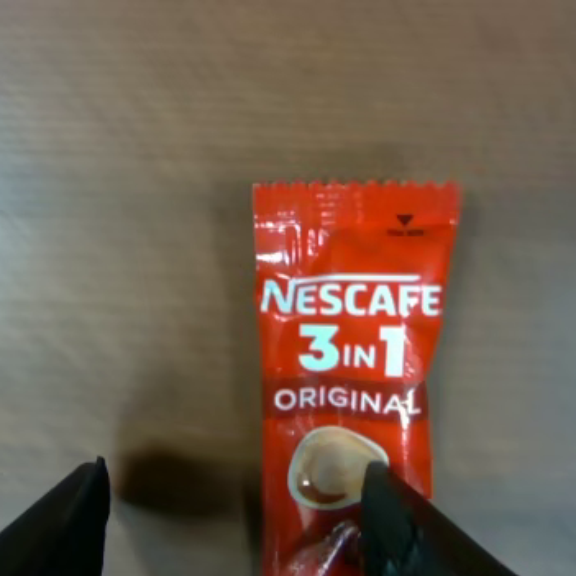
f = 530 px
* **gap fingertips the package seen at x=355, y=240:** 0.049 meters
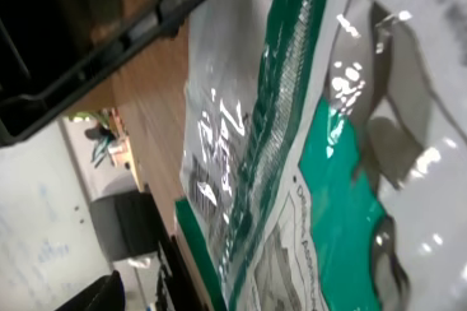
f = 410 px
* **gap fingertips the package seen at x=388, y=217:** 0.037 meters
